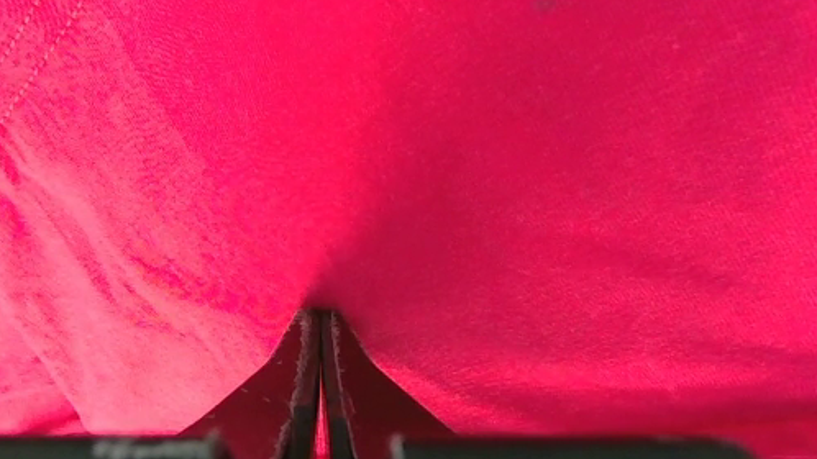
Where is the pink cloth located at (496,102) left-right relative to the gripper fingers, and how far? Round it. -> right by 3 cm
From the camera, how far is the pink cloth located at (496,102)? Round it. -> around 11 cm
